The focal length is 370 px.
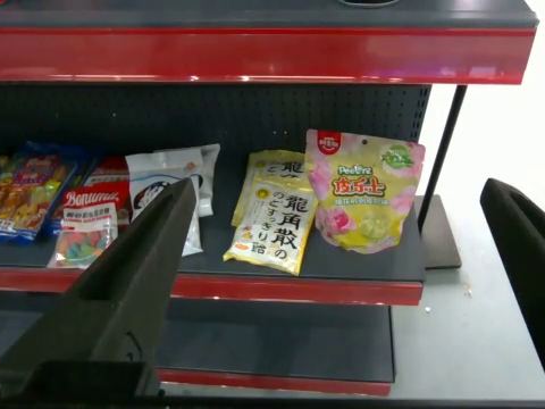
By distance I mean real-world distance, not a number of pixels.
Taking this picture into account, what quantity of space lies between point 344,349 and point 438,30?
2.706 ft

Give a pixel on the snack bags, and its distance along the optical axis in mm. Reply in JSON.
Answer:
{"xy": [281, 216], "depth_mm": 668}

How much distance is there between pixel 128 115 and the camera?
77.9 cm

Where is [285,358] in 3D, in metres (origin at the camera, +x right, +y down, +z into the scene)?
(0.037, 0.387, 0.929)

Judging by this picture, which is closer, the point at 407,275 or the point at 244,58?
the point at 244,58

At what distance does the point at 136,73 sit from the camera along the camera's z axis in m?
0.315

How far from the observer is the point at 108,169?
81.5 cm

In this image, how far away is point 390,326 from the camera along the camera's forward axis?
0.936m

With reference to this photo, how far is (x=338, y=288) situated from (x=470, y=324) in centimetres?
62.5

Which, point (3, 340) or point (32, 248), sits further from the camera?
point (3, 340)

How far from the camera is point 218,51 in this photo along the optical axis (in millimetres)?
293

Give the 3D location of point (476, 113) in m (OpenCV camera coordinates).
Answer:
(0.855, -0.382, 1.475)

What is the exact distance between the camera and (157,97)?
73.5 cm

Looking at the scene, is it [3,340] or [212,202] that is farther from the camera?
[3,340]

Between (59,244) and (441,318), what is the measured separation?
0.948m

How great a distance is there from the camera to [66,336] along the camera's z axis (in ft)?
0.238

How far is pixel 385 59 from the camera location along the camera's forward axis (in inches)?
10.89

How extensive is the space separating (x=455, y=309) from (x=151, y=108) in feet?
3.118
